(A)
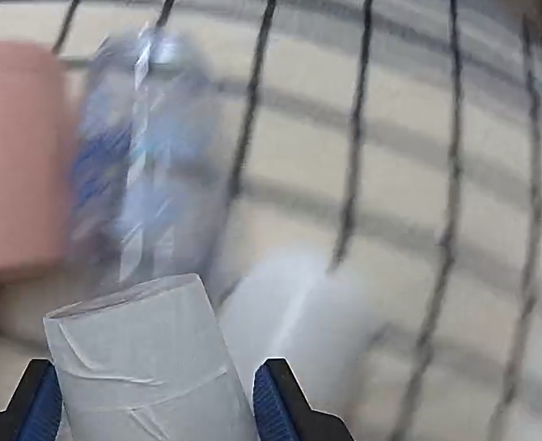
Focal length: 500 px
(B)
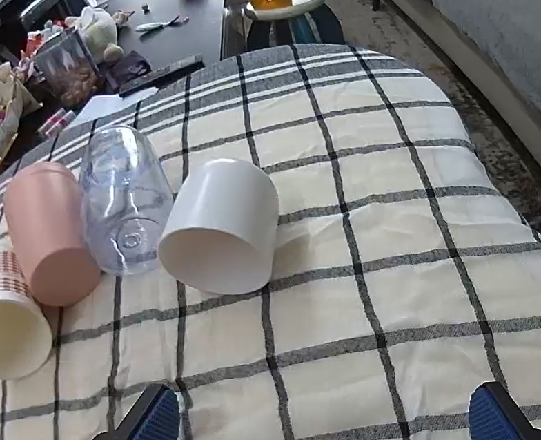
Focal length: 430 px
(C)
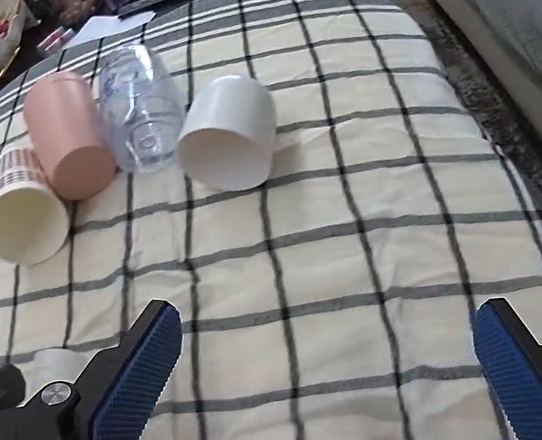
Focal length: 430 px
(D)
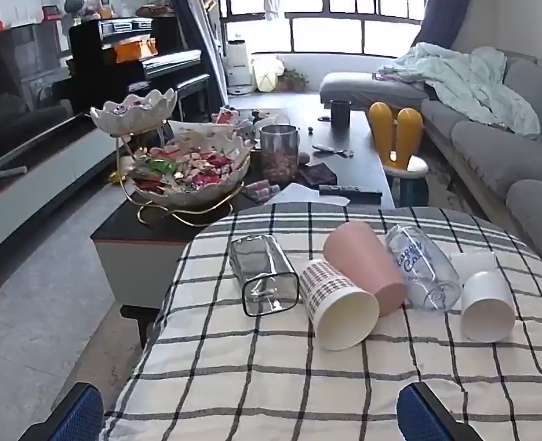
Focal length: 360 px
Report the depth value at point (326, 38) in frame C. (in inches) 15.6
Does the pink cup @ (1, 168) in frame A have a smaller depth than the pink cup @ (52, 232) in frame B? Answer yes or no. Yes
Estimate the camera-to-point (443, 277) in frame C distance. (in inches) 9.8
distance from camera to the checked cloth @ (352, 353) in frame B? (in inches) 8.6
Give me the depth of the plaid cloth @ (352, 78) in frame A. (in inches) 11.1
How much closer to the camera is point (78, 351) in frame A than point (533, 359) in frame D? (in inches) 8.5
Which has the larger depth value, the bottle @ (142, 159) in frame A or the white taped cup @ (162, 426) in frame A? bottle
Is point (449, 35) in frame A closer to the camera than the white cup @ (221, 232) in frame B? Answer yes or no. No
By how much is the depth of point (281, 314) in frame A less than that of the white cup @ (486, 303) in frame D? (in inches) 5.7
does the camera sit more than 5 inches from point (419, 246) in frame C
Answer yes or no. Yes
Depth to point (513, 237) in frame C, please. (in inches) 9.8
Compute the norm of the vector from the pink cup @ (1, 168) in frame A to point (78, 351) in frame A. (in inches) 4.9
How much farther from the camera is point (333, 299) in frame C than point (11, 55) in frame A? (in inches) 2.5
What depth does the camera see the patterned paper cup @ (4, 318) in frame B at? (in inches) 9.7
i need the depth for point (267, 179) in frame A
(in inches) 10.3
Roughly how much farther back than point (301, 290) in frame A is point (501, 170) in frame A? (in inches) 3.6
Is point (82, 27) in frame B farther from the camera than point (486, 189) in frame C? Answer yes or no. Yes
